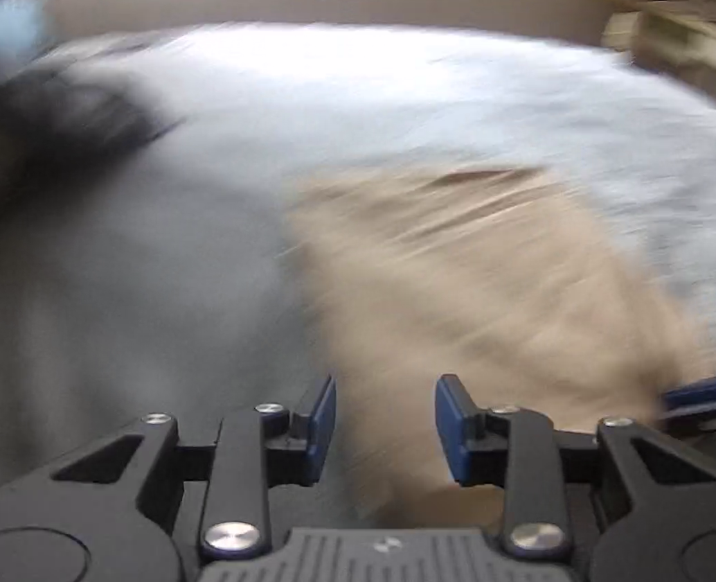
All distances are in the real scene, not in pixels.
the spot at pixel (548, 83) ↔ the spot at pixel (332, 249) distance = 64.4 cm
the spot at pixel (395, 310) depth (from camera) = 25.6 cm
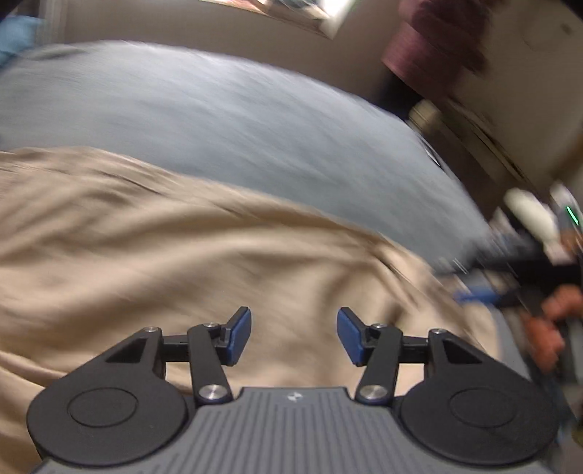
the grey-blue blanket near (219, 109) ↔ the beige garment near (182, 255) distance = 29.9 cm
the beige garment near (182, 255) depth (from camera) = 21.9 cm
